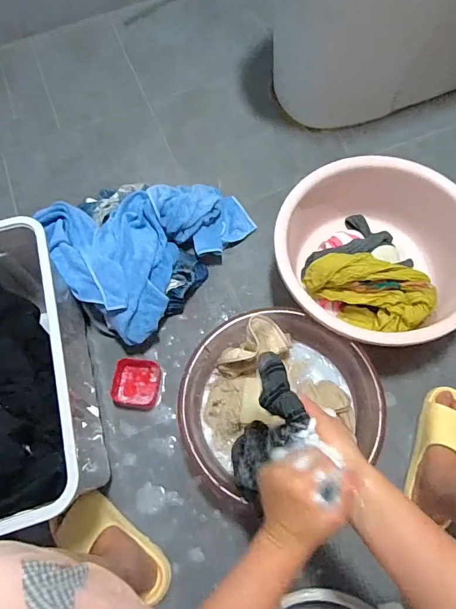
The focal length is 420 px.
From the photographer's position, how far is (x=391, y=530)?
1.281 feet

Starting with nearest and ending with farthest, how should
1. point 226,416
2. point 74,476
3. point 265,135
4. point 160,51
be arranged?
point 74,476
point 226,416
point 265,135
point 160,51

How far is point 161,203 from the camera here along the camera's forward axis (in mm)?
885

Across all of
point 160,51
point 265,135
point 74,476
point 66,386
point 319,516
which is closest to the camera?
point 319,516

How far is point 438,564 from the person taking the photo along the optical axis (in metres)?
0.360

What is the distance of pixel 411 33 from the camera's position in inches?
37.32

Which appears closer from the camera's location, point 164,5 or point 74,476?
point 74,476

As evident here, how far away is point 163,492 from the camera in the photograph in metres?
0.772

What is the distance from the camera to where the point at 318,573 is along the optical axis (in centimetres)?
70.0

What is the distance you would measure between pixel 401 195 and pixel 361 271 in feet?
0.645

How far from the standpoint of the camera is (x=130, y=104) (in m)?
1.110

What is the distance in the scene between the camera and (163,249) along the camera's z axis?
89.8 centimetres

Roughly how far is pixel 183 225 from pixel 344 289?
355mm

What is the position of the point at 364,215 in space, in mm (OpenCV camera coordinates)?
(298, -196, 924)

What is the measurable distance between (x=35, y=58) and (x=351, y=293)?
3.480ft

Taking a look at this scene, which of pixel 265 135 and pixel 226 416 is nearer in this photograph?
pixel 226 416

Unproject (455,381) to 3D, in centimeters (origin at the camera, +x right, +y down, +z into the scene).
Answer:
(43.5, 14.8, 80.9)

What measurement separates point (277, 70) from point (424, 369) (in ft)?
2.560

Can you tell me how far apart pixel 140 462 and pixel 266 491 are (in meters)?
0.423

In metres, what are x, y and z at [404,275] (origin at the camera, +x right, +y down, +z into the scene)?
(0.327, -0.054, 0.780)

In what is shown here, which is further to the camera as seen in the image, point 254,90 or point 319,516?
point 254,90

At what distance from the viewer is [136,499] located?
766mm

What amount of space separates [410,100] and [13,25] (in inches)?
41.80
